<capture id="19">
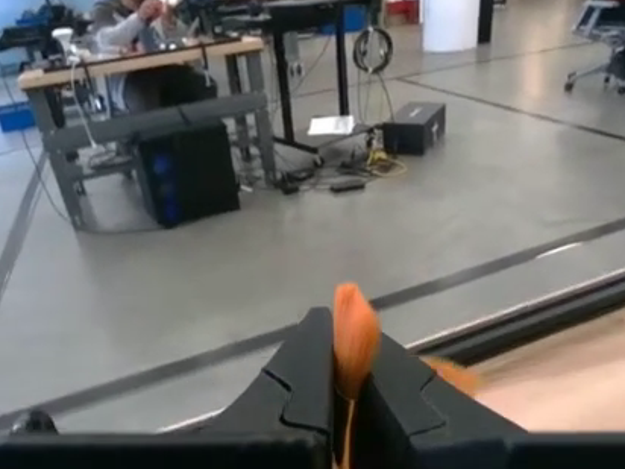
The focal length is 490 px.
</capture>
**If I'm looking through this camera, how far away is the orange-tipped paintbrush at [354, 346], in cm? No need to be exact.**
9

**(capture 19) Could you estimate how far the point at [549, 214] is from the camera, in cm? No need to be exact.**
231

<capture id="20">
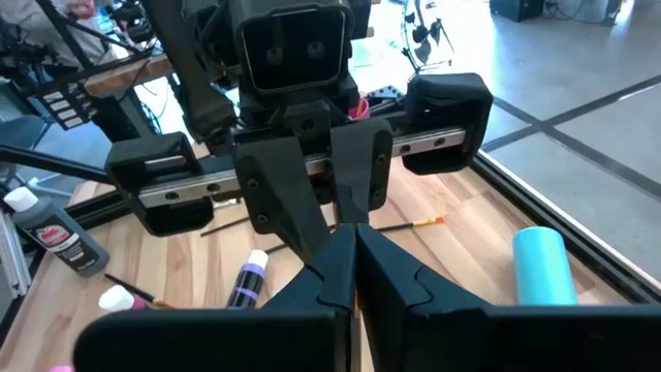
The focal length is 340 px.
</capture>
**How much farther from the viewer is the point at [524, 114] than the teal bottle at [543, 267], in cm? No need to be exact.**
163

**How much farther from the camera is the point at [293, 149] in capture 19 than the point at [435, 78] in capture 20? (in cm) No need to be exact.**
308

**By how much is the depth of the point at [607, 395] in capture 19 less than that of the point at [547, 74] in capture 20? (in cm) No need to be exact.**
189

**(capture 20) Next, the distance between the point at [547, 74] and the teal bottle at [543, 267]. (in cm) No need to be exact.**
240

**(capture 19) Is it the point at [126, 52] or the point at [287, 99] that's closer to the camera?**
point at [126, 52]

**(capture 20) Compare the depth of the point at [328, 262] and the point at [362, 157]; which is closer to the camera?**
point at [328, 262]

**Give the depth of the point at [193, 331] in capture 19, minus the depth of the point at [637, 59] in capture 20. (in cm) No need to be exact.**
-32

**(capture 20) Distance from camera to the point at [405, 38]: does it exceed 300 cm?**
no

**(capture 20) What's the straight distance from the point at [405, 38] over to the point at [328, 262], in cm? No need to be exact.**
249

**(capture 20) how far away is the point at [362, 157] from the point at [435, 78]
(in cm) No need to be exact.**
6

